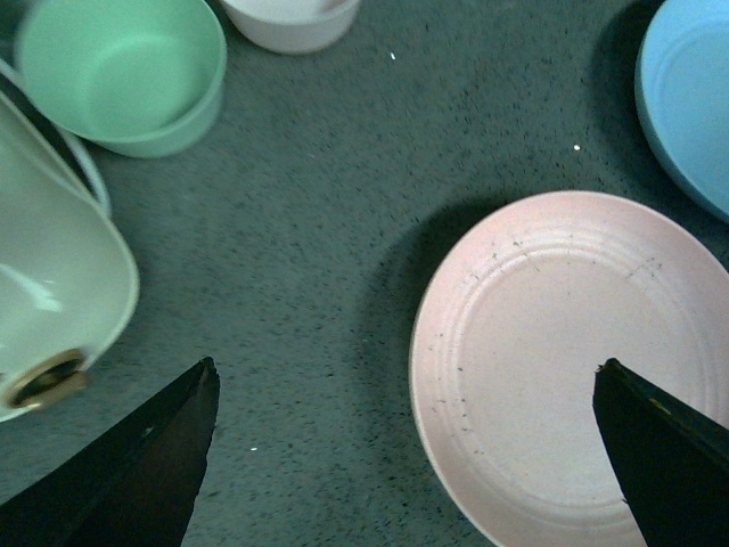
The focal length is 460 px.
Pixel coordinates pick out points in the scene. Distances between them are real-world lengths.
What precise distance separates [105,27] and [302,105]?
0.476 feet

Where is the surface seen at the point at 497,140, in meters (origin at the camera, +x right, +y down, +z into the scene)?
(0.098, -0.102, 0.333)

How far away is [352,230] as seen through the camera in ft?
1.014

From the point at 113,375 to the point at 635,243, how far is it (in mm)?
345

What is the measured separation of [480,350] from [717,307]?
0.157 m

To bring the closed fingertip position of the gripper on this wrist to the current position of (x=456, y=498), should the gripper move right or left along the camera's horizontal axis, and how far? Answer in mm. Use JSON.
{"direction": "right", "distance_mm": 41}

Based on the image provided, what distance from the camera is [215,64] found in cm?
28.7

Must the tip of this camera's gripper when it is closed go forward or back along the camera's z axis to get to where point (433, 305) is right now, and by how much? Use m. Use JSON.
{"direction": "forward", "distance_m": 0.167}

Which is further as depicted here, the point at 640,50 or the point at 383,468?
the point at 640,50

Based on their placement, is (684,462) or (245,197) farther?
(245,197)

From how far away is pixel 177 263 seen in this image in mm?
295

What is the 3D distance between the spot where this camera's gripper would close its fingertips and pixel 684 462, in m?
0.053

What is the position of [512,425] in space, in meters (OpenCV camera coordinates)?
(0.092, 0.091, 0.283)

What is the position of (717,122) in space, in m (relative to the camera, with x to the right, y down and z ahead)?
(0.270, -0.121, 0.344)

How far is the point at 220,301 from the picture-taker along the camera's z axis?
11.50 inches

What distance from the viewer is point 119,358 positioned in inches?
11.01

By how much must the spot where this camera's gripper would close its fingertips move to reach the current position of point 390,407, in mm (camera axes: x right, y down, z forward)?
(8, 59, 186)

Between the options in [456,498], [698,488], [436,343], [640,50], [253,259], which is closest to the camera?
[698,488]

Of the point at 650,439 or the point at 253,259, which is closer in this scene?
the point at 650,439

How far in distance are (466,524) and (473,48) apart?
1.107ft

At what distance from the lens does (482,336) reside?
0.291 metres

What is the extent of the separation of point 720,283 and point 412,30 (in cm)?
27.9

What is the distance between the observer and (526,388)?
0.289 m

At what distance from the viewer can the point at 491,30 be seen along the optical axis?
354mm

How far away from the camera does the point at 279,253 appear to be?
0.302 metres

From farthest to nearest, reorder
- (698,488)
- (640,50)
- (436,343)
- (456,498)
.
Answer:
(640,50), (436,343), (456,498), (698,488)

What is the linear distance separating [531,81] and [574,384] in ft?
0.743
